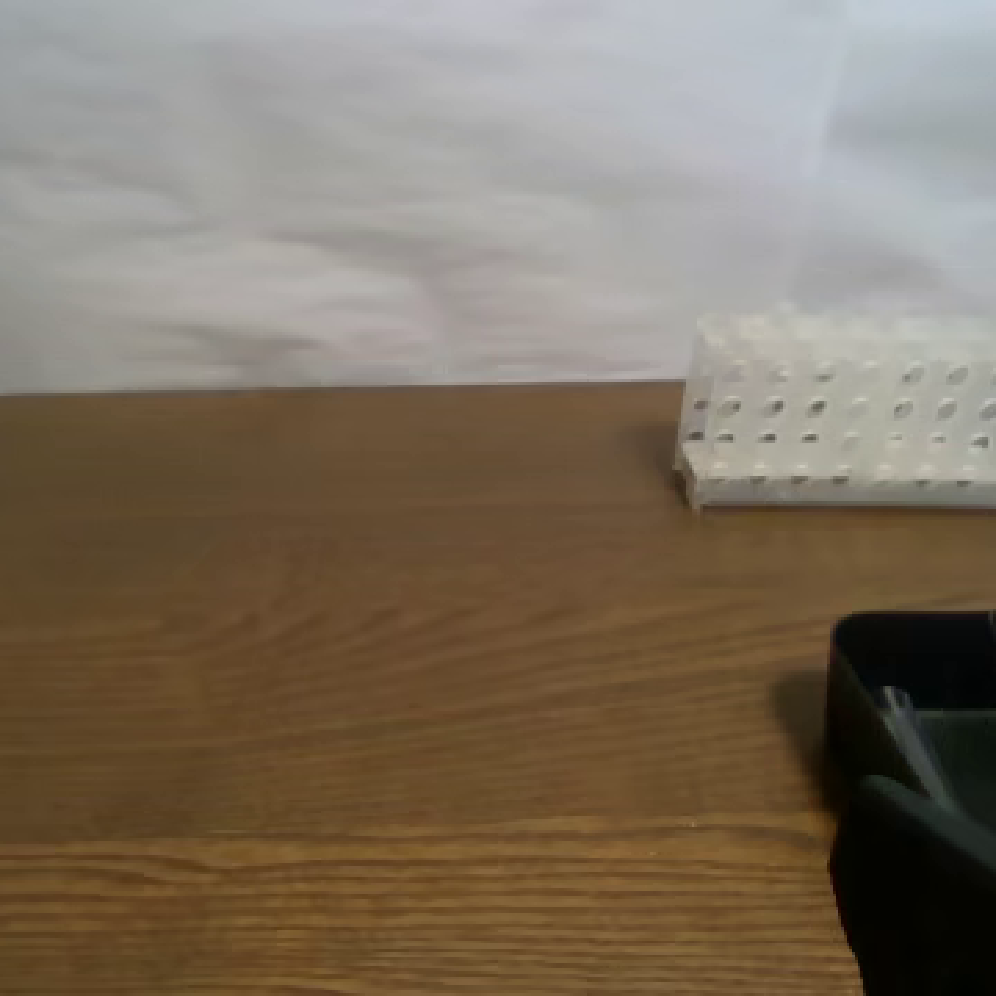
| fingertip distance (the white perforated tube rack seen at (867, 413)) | 44.5 cm |
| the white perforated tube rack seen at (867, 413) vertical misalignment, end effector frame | down by 8.9 cm |
